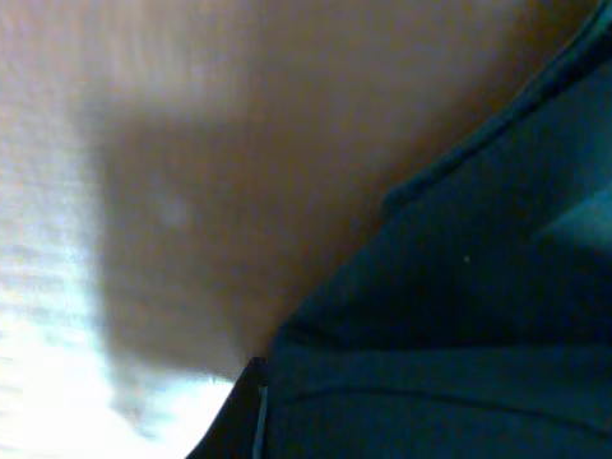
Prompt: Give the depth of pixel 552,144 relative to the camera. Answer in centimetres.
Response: Approximately 8.0 cm.

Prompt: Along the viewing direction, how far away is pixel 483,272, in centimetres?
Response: I'd say 8.6 cm.

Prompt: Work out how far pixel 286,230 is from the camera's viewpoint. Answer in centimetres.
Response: The depth is 8.9 cm.

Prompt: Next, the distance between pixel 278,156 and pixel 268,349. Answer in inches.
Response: That's roughly 1.7 in.

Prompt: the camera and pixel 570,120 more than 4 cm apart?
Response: Yep.

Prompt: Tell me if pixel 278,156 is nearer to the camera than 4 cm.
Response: Nope.

